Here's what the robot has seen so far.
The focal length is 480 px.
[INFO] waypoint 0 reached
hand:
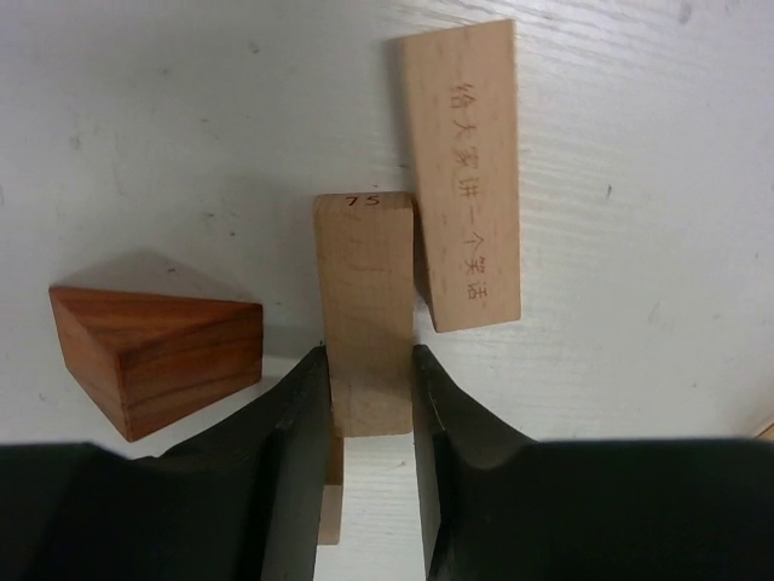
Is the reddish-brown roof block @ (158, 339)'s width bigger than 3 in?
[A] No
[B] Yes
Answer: A
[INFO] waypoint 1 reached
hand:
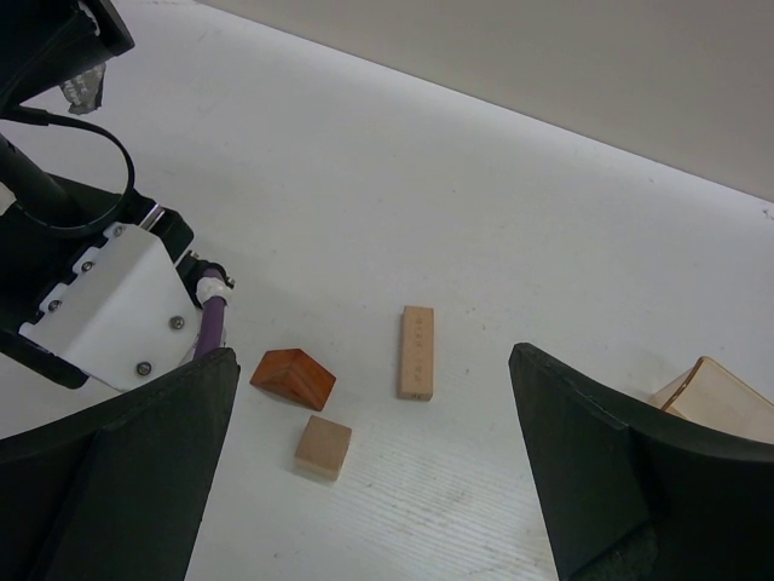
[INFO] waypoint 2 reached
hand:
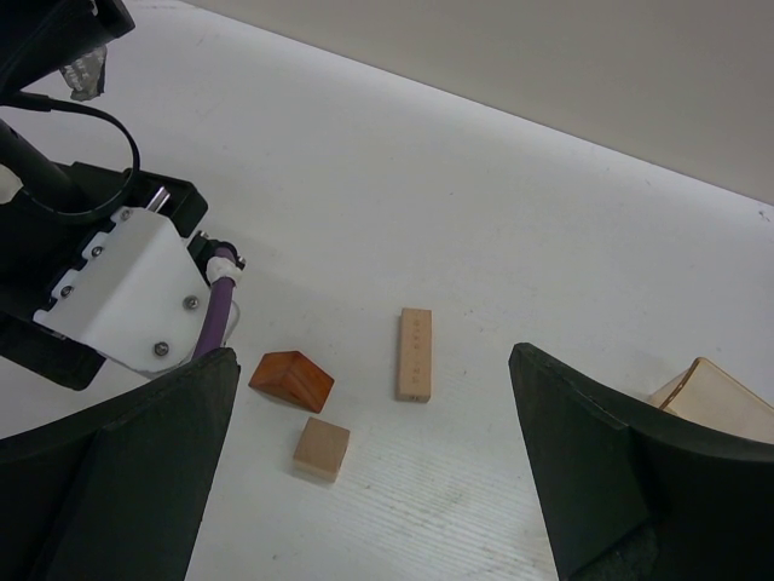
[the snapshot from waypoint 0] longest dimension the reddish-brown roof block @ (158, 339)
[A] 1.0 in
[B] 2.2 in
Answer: B
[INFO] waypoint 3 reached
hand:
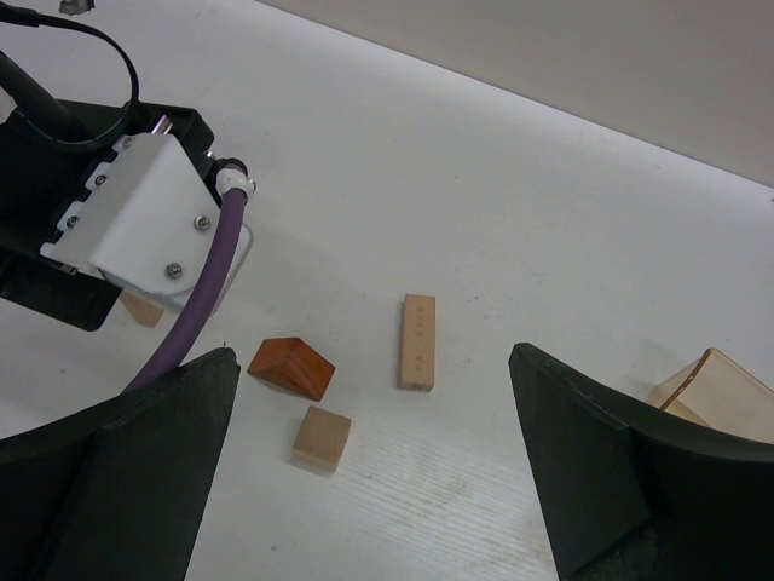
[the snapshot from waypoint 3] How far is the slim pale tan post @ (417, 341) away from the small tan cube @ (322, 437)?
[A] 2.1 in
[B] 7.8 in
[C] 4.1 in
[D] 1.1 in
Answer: C
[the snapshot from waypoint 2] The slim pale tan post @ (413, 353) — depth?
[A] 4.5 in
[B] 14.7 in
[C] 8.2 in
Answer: B
